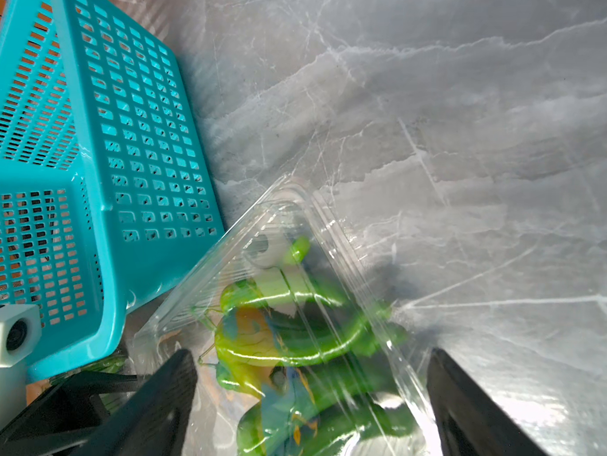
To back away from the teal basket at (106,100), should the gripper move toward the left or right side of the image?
right
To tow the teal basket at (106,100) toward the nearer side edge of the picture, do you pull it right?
no
